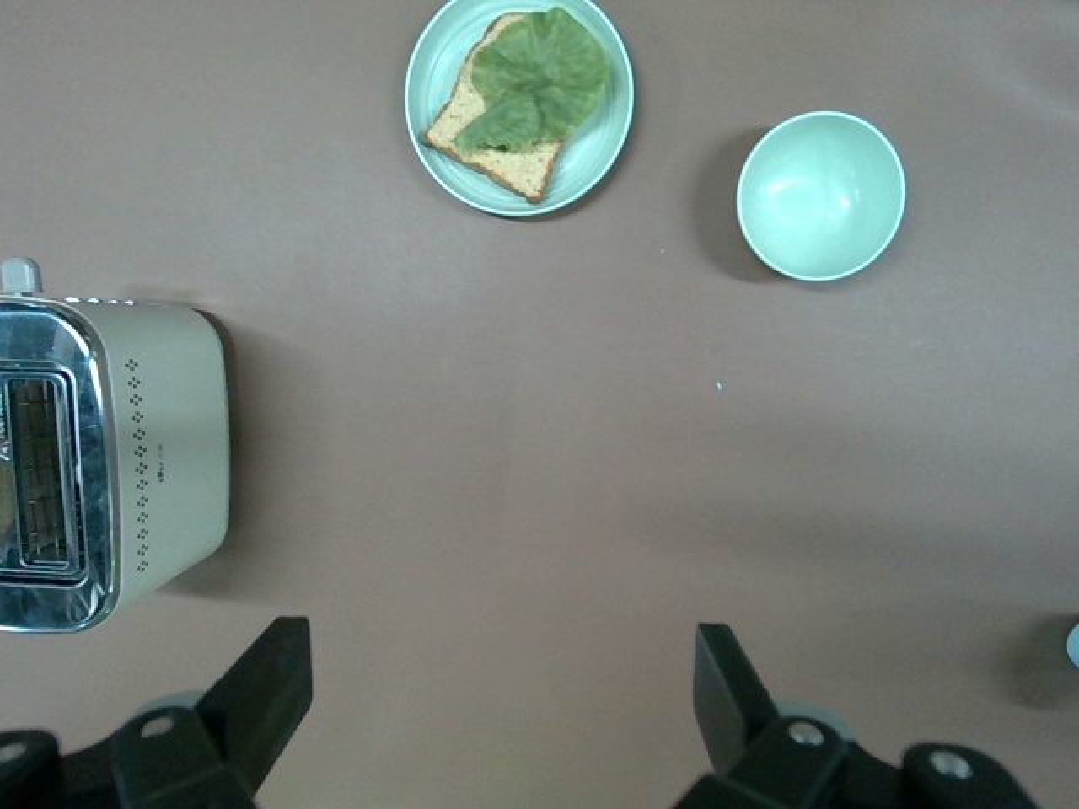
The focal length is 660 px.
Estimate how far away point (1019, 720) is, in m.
0.63
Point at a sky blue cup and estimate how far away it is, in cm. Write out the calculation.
Pixel: (821, 184)
Edges: (821, 112), (821, 280)
Size in the image = 280 - 112 = 168 px
Physical size ≈ 13.7 cm
Depth = focal length · physical size / size in the image = 660 · 13.7 / 168 = 53.8 cm
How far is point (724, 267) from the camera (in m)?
0.59
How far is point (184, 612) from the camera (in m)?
0.67
